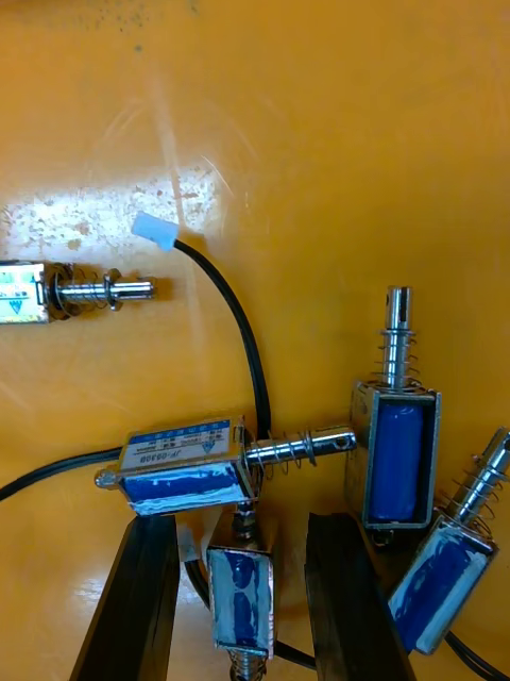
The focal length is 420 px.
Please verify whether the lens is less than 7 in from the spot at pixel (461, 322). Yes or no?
yes
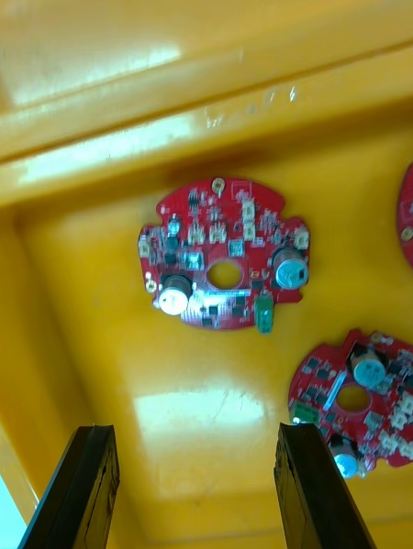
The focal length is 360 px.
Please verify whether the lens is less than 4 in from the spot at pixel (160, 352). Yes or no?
no
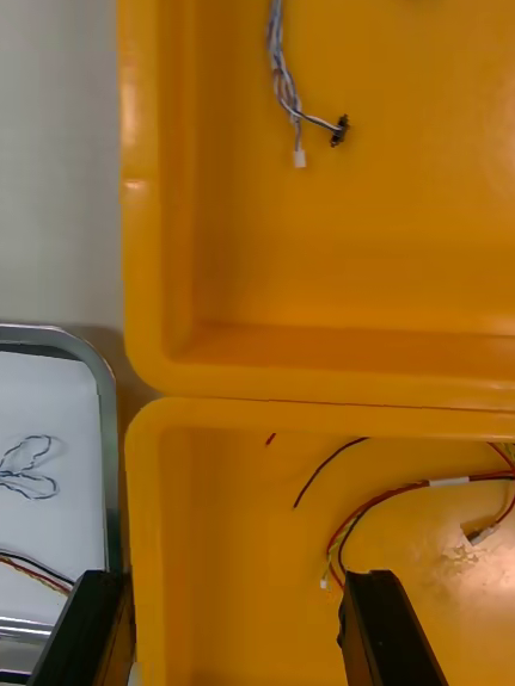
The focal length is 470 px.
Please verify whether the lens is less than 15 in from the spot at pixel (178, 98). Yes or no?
yes
